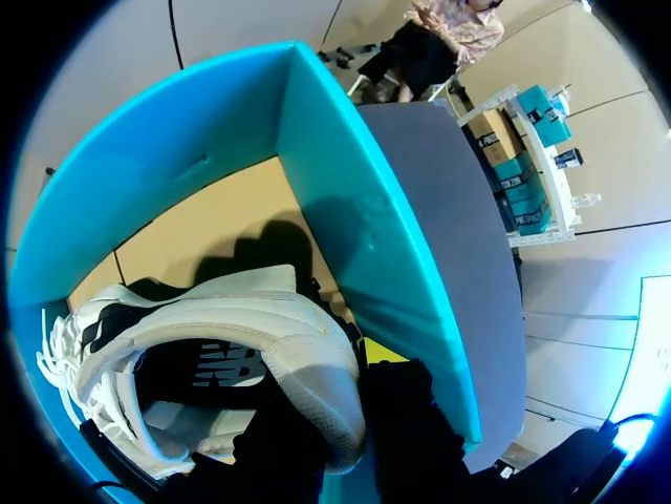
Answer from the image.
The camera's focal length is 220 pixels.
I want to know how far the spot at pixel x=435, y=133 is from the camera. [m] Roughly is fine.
I'd estimate 0.28 m.

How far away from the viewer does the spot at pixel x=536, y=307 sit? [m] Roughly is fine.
1.29 m.

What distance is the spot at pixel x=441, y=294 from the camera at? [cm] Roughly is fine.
9 cm or so.

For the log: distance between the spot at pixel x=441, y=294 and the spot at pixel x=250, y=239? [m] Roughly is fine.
roughly 0.17 m

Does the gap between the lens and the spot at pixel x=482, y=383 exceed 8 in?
yep

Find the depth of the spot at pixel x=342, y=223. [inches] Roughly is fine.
It's roughly 5 in from the lens.

